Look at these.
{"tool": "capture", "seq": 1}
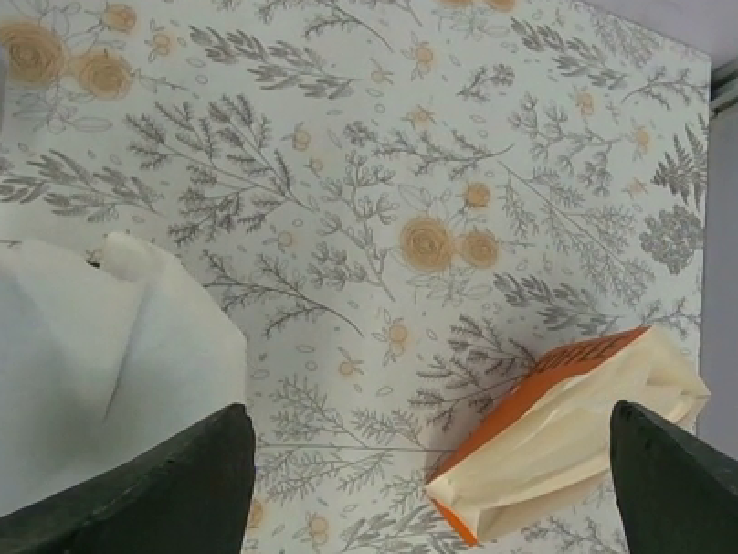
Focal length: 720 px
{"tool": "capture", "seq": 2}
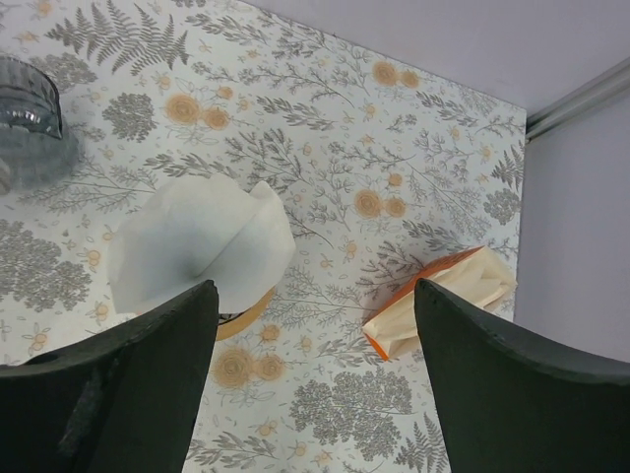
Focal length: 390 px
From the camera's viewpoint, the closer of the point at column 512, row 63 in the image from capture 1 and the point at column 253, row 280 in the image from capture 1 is the point at column 253, row 280 in the image from capture 1.
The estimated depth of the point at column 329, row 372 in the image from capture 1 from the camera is 45 cm.
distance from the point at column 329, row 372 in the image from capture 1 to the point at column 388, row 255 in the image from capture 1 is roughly 9 cm
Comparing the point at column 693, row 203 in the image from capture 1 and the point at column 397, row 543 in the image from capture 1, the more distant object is the point at column 693, row 203 in the image from capture 1.
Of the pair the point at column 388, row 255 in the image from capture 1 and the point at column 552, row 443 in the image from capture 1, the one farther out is the point at column 388, row 255 in the image from capture 1.
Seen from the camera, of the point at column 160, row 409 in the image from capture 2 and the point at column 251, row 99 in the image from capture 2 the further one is the point at column 251, row 99 in the image from capture 2.
